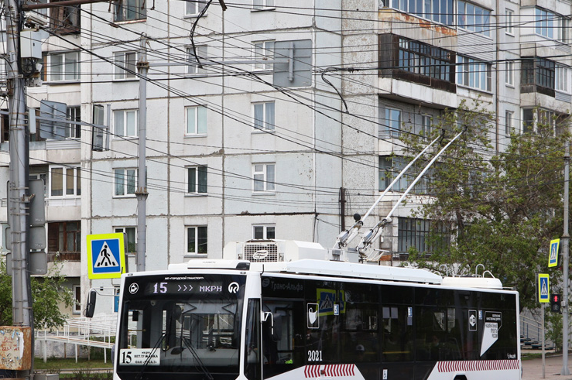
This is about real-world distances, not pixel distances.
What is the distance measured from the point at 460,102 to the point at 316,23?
8079 millimetres

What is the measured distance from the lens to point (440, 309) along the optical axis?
20.6m

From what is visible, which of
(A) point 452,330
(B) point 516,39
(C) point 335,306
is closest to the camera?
(C) point 335,306

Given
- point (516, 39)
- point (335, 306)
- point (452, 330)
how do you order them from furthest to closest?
point (516, 39)
point (452, 330)
point (335, 306)

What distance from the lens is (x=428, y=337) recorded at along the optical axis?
2005cm

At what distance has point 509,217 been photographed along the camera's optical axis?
46.6 meters

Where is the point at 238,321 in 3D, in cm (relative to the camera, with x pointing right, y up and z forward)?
(-67, -183, 1562)

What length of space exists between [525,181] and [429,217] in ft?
13.6

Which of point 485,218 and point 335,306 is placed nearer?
point 335,306

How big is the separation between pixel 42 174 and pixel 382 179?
724 inches

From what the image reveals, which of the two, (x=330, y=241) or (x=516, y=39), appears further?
(x=516, y=39)

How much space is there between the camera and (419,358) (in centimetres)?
1968

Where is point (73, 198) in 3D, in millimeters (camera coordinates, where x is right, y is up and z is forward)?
(-10407, -419, 55353)

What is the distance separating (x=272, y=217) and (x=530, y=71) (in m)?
17.8

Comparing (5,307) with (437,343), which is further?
(5,307)

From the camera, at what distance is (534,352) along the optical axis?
53.4 m

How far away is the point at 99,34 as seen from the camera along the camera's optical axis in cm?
5273

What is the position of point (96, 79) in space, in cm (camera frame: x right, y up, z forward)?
(-914, 533, 5455)

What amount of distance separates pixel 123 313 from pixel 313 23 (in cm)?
3369

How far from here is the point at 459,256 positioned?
4440cm

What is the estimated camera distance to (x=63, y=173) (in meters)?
55.9

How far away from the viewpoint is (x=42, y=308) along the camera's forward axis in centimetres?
4196

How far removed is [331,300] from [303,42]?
30.2 metres
